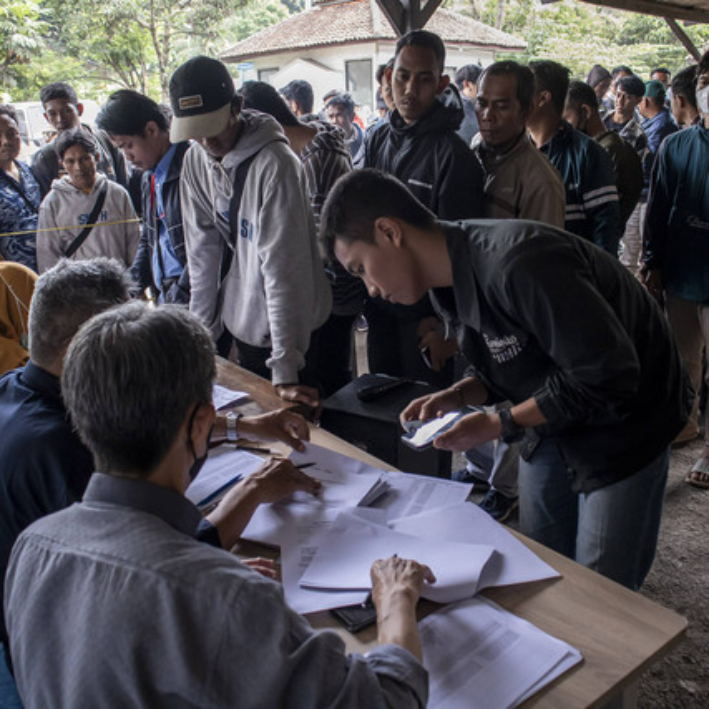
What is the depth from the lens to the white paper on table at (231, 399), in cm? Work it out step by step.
Edges: (212, 397), (250, 397)
Actual size across the line of sight ~ 11.7 cm
Size in the image = 250 - 212 = 38 px
Focal length ~ 680 px
Distance from the camera = focal length * actual size / size in the image = 680 * 11.7 / 38 = 209.4 cm
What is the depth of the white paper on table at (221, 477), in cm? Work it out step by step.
Edges: (187, 497), (249, 450)
Actual size across the line of sight ~ 19.0 cm
Size in the image = sqrt((249 - 187)**2 + (497 - 450)**2) = 78 px
Distance from the camera = focal length * actual size / size in the image = 680 * 19.0 / 78 = 165.6 cm
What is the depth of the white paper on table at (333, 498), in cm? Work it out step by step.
Edges: (242, 538), (372, 466)
Actual size across the line of sight ~ 32.6 cm
Size in the image = sqrt((372 - 242)**2 + (538 - 466)**2) = 149 px
Distance from the camera = focal length * actual size / size in the image = 680 * 32.6 / 149 = 148.8 cm
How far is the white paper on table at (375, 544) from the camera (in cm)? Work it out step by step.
Edges: (315, 551), (484, 568)
Actual size across the line of sight ~ 30.8 cm
Size in the image = sqrt((484 - 315)**2 + (568 - 551)**2) = 170 px
Distance from the camera = focal length * actual size / size in the image = 680 * 30.8 / 170 = 123.2 cm
